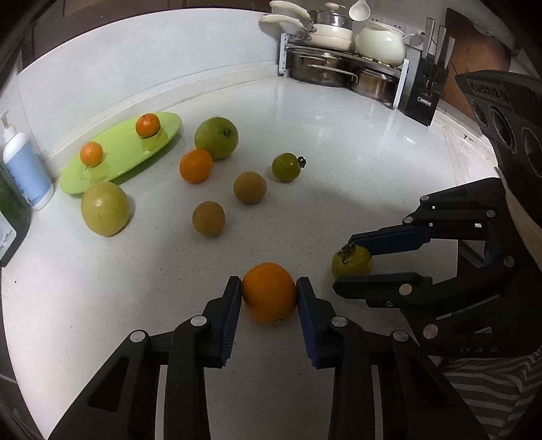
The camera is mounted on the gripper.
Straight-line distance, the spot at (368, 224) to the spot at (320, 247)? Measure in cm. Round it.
Roughly 6 cm in a straight line.
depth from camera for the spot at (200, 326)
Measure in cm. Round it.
It's 7 cm away.
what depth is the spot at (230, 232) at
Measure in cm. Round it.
Estimated at 17 cm.
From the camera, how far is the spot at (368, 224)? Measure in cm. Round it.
18 cm.
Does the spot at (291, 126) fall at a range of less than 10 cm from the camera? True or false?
false
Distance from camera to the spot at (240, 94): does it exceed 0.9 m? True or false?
false
